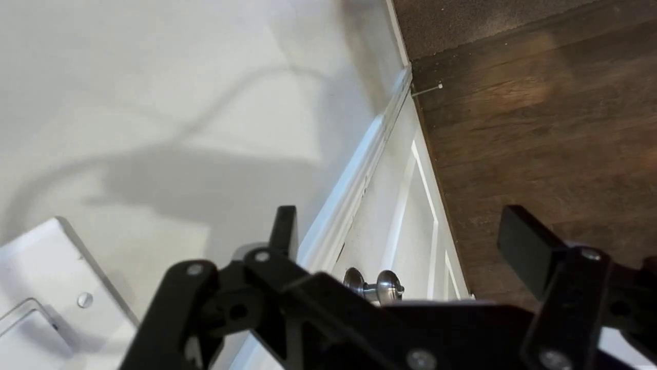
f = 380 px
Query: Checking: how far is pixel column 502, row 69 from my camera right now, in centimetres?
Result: approx. 121.8 centimetres
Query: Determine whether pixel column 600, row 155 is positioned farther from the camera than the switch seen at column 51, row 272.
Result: yes
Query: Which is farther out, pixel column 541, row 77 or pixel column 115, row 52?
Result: pixel column 541, row 77
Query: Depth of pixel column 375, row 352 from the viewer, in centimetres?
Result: approx. 7.1 centimetres
